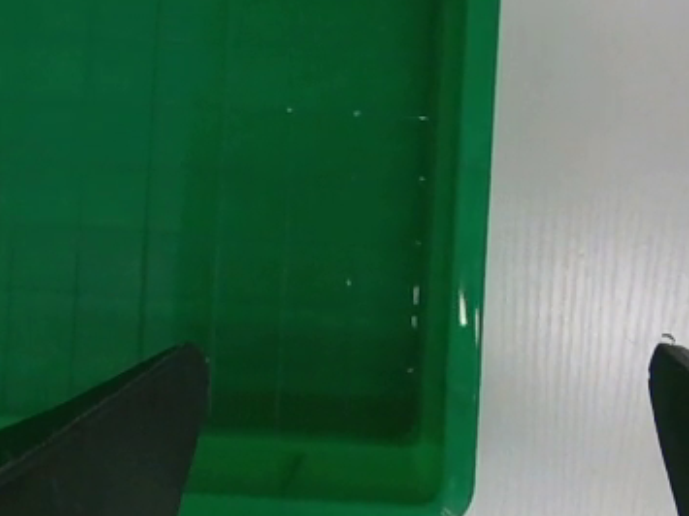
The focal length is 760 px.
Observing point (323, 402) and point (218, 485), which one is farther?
point (323, 402)

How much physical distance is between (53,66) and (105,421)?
25.0 centimetres

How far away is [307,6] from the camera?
0.315 meters

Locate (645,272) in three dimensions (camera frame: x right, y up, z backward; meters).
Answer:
(0.123, -0.006, -0.299)

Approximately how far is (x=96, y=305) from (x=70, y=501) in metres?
0.229

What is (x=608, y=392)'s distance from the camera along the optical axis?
30.0 cm

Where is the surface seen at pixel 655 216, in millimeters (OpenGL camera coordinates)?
(127, 17, -299)

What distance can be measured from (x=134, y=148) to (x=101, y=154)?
1.4 centimetres

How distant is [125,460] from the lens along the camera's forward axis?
115 millimetres

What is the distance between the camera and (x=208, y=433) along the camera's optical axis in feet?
1.029

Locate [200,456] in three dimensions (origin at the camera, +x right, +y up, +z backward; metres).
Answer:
(-0.054, -0.076, -0.296)

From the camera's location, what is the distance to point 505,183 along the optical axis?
0.305 meters

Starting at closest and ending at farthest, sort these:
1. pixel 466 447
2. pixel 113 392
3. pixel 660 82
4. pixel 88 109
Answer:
pixel 113 392 < pixel 466 447 < pixel 660 82 < pixel 88 109

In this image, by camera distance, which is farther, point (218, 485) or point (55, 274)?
point (55, 274)

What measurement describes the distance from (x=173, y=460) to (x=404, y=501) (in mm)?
135

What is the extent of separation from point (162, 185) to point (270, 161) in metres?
0.045

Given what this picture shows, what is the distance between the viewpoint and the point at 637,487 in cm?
29.9

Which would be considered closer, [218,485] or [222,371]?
[218,485]

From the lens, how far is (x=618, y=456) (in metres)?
0.300

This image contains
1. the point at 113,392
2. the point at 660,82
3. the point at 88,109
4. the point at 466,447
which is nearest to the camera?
the point at 113,392

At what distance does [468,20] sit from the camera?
24.9 centimetres

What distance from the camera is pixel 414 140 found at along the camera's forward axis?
309mm

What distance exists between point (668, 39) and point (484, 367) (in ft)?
0.505
